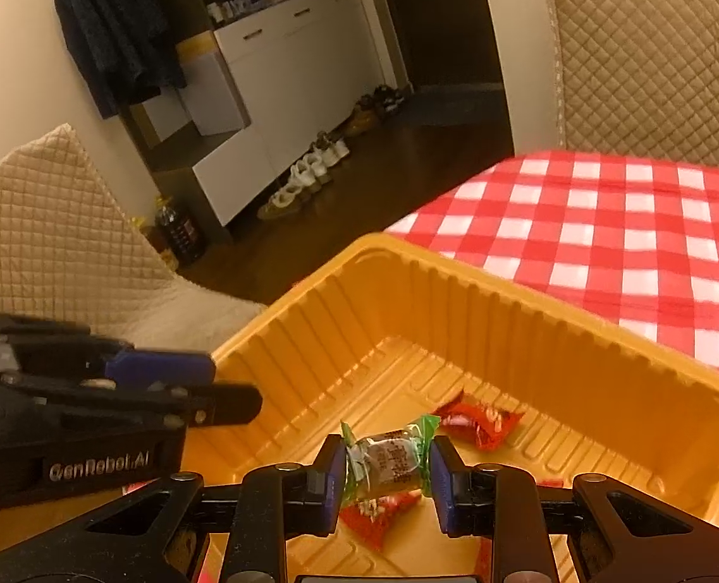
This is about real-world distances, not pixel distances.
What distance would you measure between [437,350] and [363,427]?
0.233 feet

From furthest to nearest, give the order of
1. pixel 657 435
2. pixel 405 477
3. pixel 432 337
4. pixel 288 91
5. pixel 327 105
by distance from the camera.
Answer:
pixel 327 105
pixel 288 91
pixel 432 337
pixel 657 435
pixel 405 477

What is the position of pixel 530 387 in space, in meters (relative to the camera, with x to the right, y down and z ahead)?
(0.097, 0.054, 0.253)

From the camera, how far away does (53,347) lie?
16.6 centimetres

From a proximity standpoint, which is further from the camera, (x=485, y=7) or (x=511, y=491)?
(x=485, y=7)

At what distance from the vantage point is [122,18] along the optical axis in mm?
1512

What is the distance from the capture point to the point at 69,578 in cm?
4.9

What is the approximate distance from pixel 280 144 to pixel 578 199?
2.032 meters

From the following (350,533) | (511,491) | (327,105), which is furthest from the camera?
(327,105)

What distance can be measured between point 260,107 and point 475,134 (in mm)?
1062

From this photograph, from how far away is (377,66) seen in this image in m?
2.815

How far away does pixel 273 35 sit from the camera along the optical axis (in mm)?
2039

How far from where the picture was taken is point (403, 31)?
108.26 inches

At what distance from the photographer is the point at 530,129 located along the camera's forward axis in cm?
122.2

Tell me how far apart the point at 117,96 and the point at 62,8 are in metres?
0.501

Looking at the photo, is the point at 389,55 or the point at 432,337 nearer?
the point at 432,337

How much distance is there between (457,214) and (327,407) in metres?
0.222

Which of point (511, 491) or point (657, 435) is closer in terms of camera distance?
point (511, 491)

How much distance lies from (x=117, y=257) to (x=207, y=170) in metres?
0.940

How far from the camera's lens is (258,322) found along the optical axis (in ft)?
0.947

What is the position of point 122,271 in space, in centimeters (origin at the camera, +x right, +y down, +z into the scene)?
(-59.1, -6.0, 107.3)

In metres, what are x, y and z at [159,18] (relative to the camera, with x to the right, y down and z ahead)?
(-0.853, -1.165, 1.620)

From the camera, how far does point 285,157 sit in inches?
89.47
